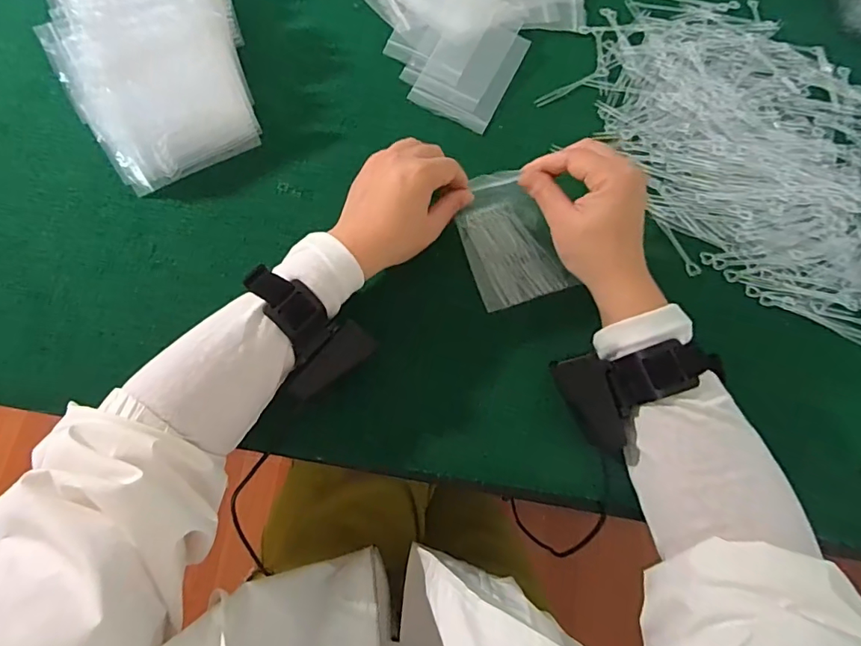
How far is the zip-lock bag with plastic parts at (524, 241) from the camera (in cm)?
40.9
